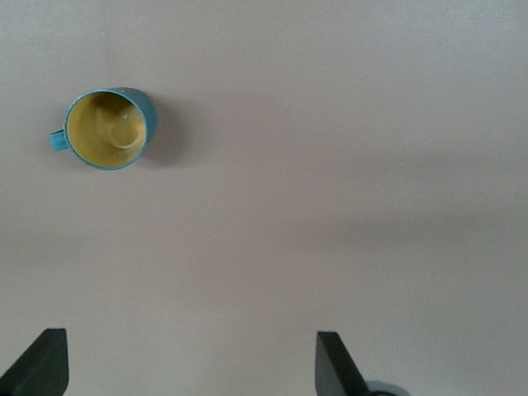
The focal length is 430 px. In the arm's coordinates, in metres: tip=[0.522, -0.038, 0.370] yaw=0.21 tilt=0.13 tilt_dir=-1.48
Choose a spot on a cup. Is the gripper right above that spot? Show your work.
Cup: pixel (110, 123)
Going straight down, the gripper lands at: (217, 159)
Offset right in the image ≈ -0.128 m
Offset up in the image ≈ 0.047 m
Image right, in the arm's axes = (cos(yaw), sin(yaw)) = (cos(0.21), sin(0.21)) = (0.978, 0.208)
Image up, in the arm's axes = (-sin(yaw), cos(yaw)) = (-0.208, 0.978)
Move = offset right × image right + offset up × image up = -0.128 × (0.978, 0.208) + 0.047 × (-0.208, 0.978) = (-0.135, 0.019) m
Goal = tip + move = (0.522, -0.038) + (-0.135, 0.019) = (0.387, -0.019) m
Length of the move = √((-0.135)² + 0.019²) = 0.136 m
Lined up (within 0.02 m)? 0.136 ≥ 0.02, so no
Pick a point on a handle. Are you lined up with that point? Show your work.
Handle: pixel (59, 143)
Going straight down, the gripper lands at: (217, 159)
Offset right in the image ≈ -0.166 m
Offset up in the image ≈ 0.033 m
Image right, in the arm's axes = (cos(yaw), sin(yaw)) = (cos(0.21), sin(0.21)) = (0.978, 0.208)
Image up, in the arm's axes = (-sin(yaw), cos(yaw)) = (-0.208, 0.978)
Move = offset right × image right + offset up × image up = -0.166 × (0.978, 0.208) + 0.033 × (-0.208, 0.978) = (-0.169, -0.002) m
Goal = tip + move = (0.522, -0.038) + (-0.169, -0.002) = (0.353, -0.040) m
Length of the move = √((-0.169)² + (-0.002)²) = 0.169 m
Lined up (within 0.02 m)? 0.169 ≥ 0.02, so no
